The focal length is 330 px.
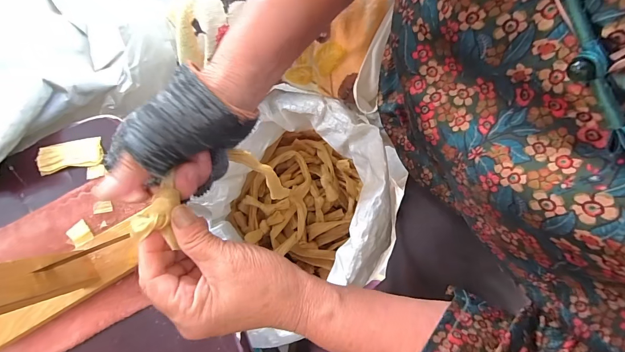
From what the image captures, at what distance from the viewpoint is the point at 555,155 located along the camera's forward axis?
174mm

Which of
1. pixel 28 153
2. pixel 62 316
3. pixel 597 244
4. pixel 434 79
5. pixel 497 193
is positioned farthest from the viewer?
pixel 28 153

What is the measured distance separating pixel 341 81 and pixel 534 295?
1.059 feet

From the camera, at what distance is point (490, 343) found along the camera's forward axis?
236 mm

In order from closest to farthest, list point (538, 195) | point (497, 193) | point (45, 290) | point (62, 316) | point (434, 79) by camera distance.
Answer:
point (538, 195), point (497, 193), point (434, 79), point (45, 290), point (62, 316)

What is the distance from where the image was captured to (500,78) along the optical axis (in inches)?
7.43

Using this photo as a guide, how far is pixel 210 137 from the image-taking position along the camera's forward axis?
0.231 metres

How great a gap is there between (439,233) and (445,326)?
0.144 meters

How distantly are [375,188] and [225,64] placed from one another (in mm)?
259

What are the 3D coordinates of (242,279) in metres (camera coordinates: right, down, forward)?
(-0.046, 0.068, 0.215)

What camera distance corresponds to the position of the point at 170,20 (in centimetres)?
43.8

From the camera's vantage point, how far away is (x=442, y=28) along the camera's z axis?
19.3 cm

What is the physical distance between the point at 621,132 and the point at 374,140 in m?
0.308

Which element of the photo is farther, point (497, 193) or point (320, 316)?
point (320, 316)

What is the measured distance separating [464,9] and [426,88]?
0.062 meters

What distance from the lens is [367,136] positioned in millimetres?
455

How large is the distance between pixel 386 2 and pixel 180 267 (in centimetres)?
35.1

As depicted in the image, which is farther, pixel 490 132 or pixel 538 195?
pixel 490 132

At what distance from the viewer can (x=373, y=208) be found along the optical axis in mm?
416

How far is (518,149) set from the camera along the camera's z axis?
0.623 ft

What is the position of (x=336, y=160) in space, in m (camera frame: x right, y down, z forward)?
(0.044, -0.029, 0.616)

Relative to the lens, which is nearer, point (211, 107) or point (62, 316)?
point (211, 107)

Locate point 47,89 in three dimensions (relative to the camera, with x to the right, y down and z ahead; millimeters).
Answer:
(-303, -99, 375)
